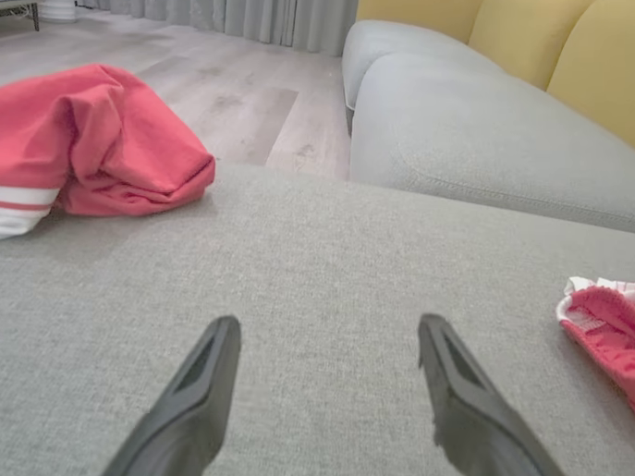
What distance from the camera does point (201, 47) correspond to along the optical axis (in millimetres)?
2943

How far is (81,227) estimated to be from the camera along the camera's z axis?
28.8 cm

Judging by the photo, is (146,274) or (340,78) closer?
(146,274)

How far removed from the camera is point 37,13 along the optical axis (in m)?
2.600

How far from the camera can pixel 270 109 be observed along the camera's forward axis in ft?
6.557

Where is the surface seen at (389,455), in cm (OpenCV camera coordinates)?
(3.0, 9.0, 17.7)

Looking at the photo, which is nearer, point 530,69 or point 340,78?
point 530,69

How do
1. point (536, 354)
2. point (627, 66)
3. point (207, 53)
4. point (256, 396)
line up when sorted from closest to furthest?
1. point (256, 396)
2. point (536, 354)
3. point (627, 66)
4. point (207, 53)

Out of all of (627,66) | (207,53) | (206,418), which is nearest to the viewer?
(206,418)

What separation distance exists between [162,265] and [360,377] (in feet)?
0.434

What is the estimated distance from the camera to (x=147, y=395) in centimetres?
18.7

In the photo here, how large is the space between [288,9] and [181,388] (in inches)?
150.33

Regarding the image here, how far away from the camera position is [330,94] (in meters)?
2.430

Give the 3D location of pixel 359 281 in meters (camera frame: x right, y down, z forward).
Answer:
(0.026, 0.027, 0.276)

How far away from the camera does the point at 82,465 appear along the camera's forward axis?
0.158m

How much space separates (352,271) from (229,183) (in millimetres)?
154

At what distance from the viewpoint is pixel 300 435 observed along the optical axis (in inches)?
7.07

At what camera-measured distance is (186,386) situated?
84 millimetres

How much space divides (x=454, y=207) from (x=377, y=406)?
26.7 centimetres

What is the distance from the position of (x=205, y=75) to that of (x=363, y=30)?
2.632 ft

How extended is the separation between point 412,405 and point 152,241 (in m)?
0.185

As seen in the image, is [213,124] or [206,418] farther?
[213,124]

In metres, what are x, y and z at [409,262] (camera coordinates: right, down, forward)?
(0.063, 0.016, 0.305)
